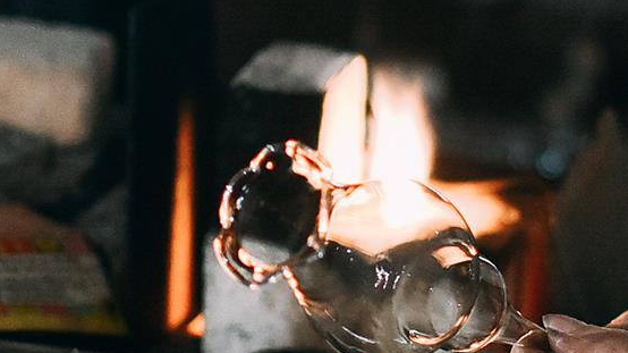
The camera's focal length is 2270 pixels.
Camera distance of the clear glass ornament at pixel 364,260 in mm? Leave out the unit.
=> 731
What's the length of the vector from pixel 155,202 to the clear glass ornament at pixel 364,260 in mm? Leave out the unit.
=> 149
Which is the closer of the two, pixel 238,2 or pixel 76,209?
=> pixel 76,209
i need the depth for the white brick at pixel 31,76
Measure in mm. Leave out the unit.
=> 954
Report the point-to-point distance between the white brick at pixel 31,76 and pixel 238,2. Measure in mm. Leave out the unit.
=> 377
